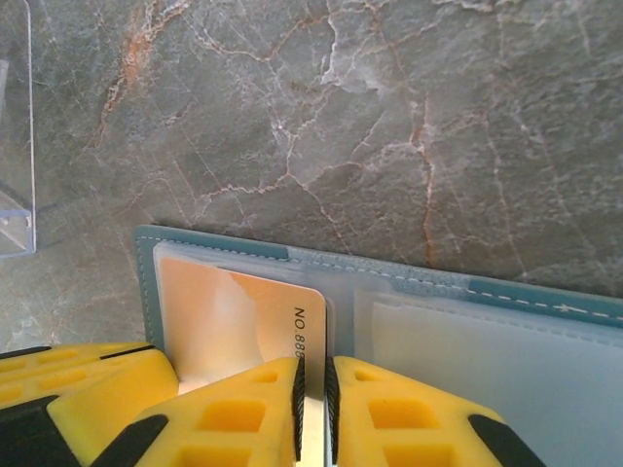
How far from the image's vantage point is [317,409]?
97 millimetres

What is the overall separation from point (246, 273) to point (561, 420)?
7.5 centimetres

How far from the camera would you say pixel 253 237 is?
0.103 metres

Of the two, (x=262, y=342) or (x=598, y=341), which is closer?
(x=598, y=341)

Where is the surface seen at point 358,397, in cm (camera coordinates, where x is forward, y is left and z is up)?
(6.9, -0.8, -3.0)

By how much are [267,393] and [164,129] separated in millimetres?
79

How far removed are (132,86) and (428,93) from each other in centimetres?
8.6

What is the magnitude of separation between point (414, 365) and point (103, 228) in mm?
115

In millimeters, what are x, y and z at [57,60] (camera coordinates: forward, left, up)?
(124, 85, 56)

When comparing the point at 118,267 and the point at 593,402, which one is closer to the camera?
the point at 593,402

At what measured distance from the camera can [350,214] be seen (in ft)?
0.287

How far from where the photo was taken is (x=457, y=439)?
0.057 metres

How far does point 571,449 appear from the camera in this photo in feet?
0.236

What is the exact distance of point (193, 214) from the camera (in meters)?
0.112

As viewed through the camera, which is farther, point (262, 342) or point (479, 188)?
point (262, 342)

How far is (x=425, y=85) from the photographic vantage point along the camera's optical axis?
73 mm

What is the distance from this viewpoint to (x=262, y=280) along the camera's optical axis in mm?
97

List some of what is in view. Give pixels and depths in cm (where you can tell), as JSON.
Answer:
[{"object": "clear plastic tray", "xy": [15, 126]}, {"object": "orange credit card", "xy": [243, 316], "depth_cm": 10.2}]
